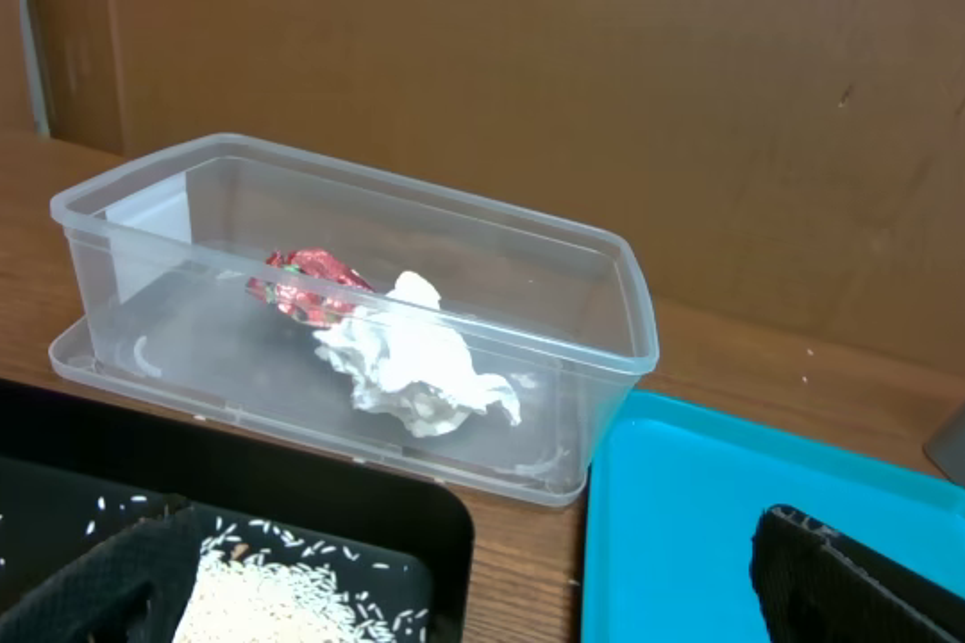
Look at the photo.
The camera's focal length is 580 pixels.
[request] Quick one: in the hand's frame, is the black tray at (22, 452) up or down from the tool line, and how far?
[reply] Down: 101 mm.
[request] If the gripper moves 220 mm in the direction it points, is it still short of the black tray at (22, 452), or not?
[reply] No.
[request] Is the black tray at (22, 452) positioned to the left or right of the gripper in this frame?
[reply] left
